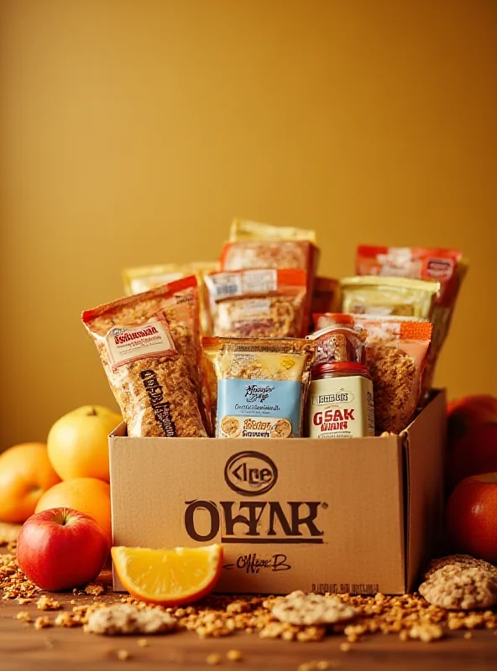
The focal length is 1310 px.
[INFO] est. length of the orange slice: 3.2 inches.
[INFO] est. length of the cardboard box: 10.4 inches.
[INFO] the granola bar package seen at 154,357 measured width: 3.3 inches.
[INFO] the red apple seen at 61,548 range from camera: 41.7 inches.
